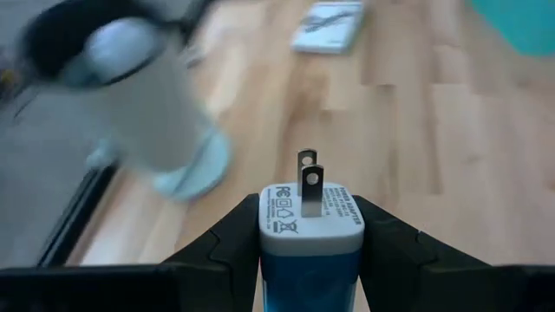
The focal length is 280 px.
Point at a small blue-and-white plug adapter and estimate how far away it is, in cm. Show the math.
Position in the image: (310, 220)
Edges: (259, 230), (363, 230)
Apparent size = 363 - 259 = 104 px
Physical size ≈ 2.9 cm
Distance = focal length * physical size / apparent size = 280 * 2.9 / 104 = 7.8 cm
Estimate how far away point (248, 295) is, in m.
0.073
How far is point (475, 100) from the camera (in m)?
0.327
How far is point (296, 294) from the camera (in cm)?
8.3
